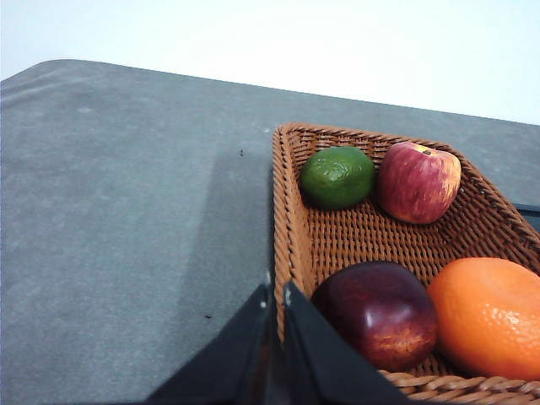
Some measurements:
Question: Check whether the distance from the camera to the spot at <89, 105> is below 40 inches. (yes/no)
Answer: yes

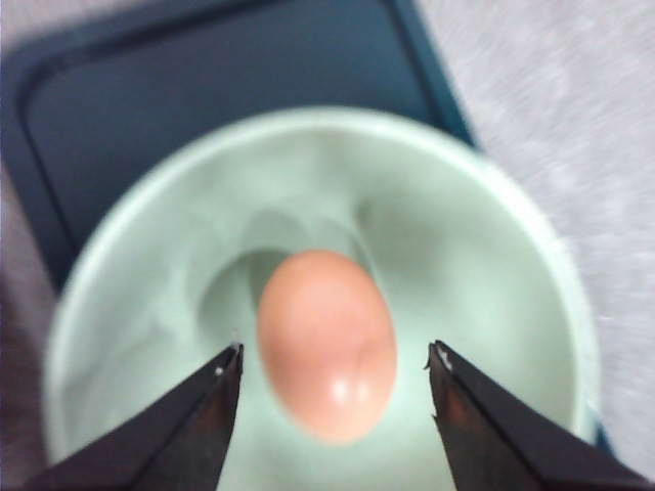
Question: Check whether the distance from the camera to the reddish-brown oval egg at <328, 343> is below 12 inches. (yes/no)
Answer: yes

